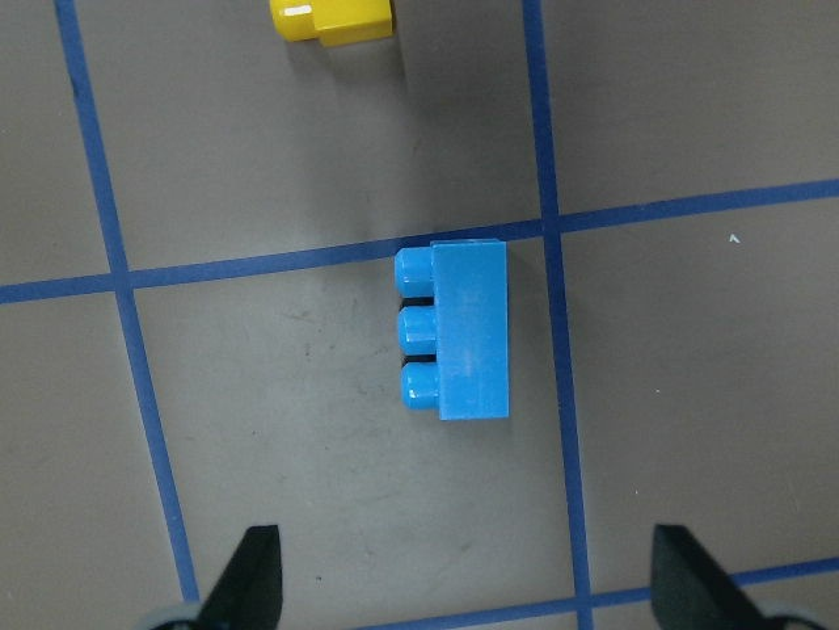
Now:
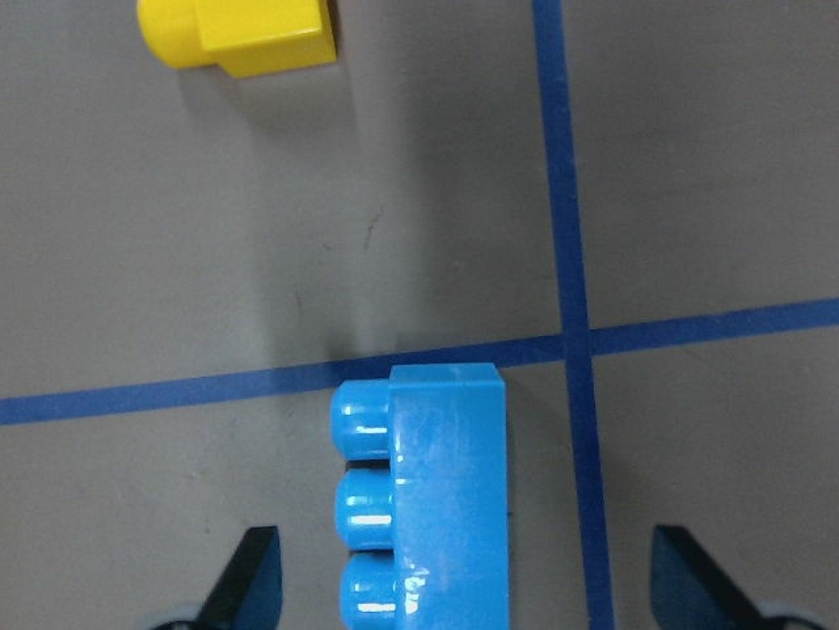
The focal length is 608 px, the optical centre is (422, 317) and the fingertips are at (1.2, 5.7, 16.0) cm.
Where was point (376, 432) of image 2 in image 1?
[424, 281]
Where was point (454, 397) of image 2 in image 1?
[475, 252]
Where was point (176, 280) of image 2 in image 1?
[283, 185]
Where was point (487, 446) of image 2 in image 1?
[495, 285]
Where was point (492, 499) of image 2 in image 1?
[499, 318]
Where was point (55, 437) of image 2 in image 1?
[205, 292]
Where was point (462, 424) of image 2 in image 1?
[479, 271]
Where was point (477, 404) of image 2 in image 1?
[490, 257]
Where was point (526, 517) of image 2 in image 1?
[517, 341]
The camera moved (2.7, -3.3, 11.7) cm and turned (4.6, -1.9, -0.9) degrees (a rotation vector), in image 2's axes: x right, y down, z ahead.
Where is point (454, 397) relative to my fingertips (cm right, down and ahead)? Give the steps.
Match in image 1: (475, 252)
Lens distortion: small
With the camera's turn undone = (475, 252) rotated by (-4.6, 1.9, 0.9) degrees = (496, 302)
Shift in y = 302 - 397 = -95 px
Pixels from centre = 302 - 317 = -15 px
Depth = (focal length * move down - pixels from centre * move ahead) / shift = (608 * (-3.3) - (-15) * 11.7) / (-95) = (-2006.4 - (-175.5)) / (-95) = -1830.9 / (-95) = 19.3 cm
Right of the camera = (x - centre x) * depth / focal length = (454 - 422) * 19.3 / 608 = 1.0 cm
Down from the camera = (y - centre y) * depth / focal length = (397 - 317) * 19.3 / 608 = 2.5 cm
Offset = (right, down, depth) - fingertips = (1.0, 2.5, 19.3) - (1.2, 5.7, 16.0) = (-0.2, -3.2, 3.3) cm
Between the fingers? no
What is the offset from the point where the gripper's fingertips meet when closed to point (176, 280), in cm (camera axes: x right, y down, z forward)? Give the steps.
Match in image 1: (283, 185)
Lens distortion: small
With the camera's turn undone = (283, 185) rotated by (-4.6, 1.9, 0.9) degrees = (308, 234)
Shift in x = 308 - 176 = 132 px
Pixels from centre = 308 - 422 = -114 px
Depth = (focal length * move right - pixels from centre * move ahead) / shift = (608 * 2.7 - (-114) * 11.7) / 132 = (1641.6 - (-1333.8)) / 132 = 2975.4 / 132 = 22.5 cm
Right of the camera = (x - centre x) * depth / focal length = (176 - 422) * 22.5 / 608 = -9.1 cm
Down from the camera = (y - centre y) * depth / focal length = (280 - 317) * 22.5 / 608 = -1.4 cm
Offset = (right, down, depth) - fingertips = (-9.1, -1.4, 22.5) - (1.2, 5.7, 16.0) = (-10.3, -7.1, 6.5) cm
Between the fingers? no
